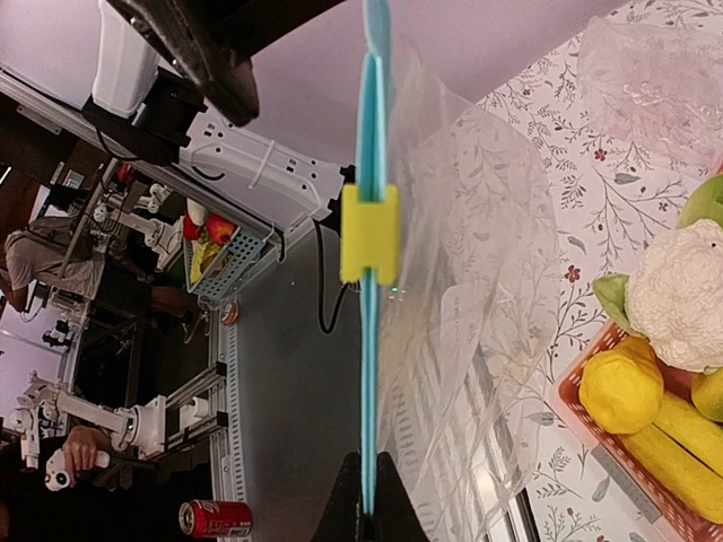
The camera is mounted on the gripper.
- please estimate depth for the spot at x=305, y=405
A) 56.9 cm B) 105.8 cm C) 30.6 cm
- A) 56.9 cm
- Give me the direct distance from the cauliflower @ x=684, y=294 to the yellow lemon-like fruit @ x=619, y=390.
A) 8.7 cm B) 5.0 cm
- A) 8.7 cm
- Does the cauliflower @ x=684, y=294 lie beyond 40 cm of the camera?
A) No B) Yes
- A) No
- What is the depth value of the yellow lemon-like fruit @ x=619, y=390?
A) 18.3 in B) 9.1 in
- B) 9.1 in
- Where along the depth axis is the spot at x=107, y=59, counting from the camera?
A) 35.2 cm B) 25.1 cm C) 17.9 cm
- B) 25.1 cm
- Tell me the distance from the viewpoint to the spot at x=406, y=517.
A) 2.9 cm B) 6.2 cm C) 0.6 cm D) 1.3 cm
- B) 6.2 cm
